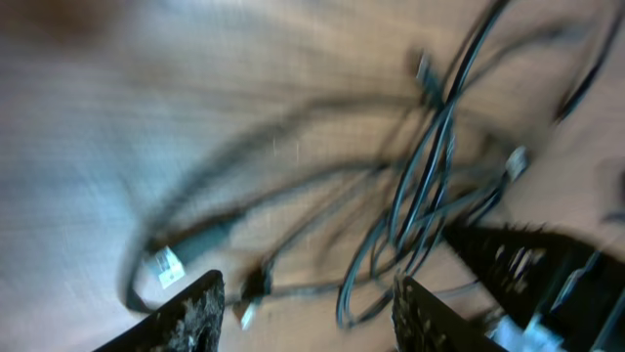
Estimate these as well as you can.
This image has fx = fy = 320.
Q1. how far is pixel (523, 327) from pixel (202, 267) in real life
Report lengths in centimetres. A rough figure will do. Leave out the unit.
A1. 19

Q2. Pixel (139, 252) — depth? Report lengths in centimetres. A rough figure will do. Leave out the unit.
A2. 15

Q3. i need the depth for pixel (98, 173)
Report lengths in centimetres. A rough figure will do. Leave out the unit.
A3. 12

